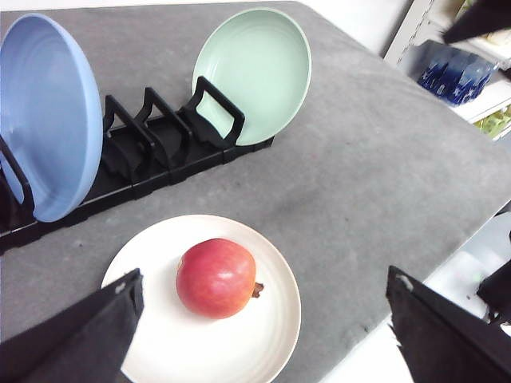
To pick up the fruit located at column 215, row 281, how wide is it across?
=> About 8.1 centimeters.
